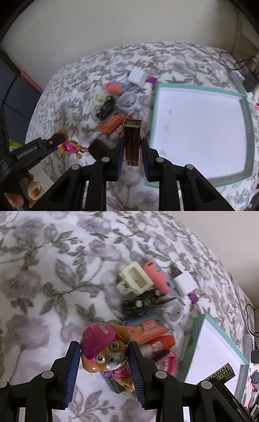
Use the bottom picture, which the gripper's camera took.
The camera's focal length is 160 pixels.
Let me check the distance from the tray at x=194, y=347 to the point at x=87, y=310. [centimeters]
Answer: Roughly 20.3 cm in a straight line.
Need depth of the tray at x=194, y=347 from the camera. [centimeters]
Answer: Around 27.1 cm.
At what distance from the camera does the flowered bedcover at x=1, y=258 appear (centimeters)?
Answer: Depth: 17.8 cm.
